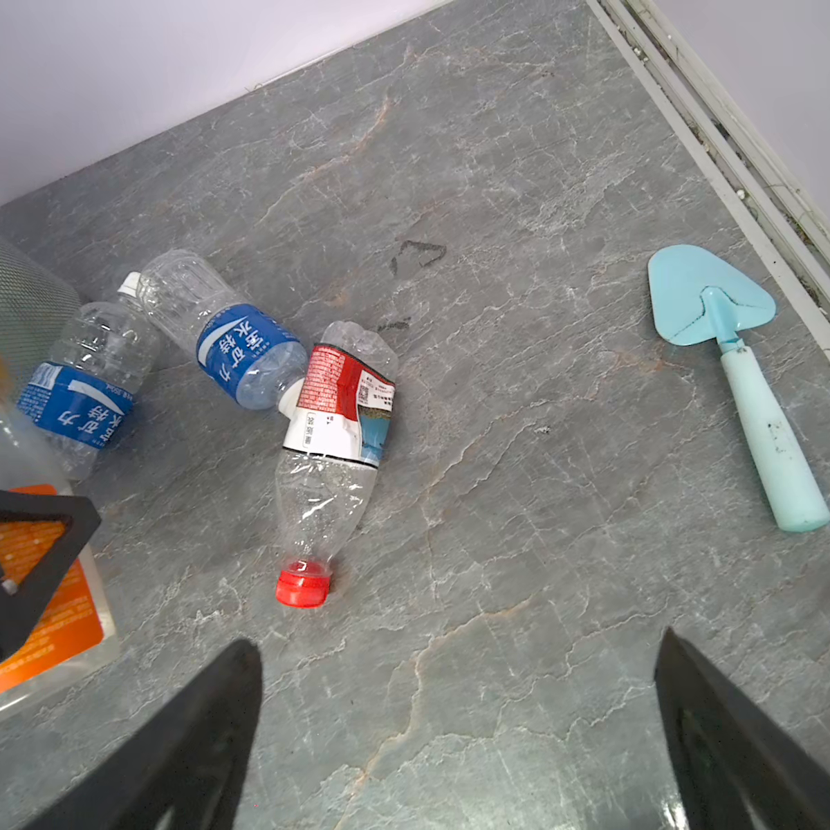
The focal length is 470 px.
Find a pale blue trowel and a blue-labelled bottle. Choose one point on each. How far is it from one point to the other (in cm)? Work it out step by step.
Pale blue trowel: at (707, 298), depth ≈ 29.7 cm
Blue-labelled bottle: at (241, 347), depth ≈ 32.6 cm
Gap across the image ≈ 31.2 cm
Depth gap = 32.6 - 29.7 = 2.9 cm
Total distance = √(gap across the image² + depth gap²) = √(31.2² + 2.9²) = 31.3 cm
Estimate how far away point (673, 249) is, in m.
0.343
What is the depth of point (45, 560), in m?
0.187
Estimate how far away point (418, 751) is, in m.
0.270
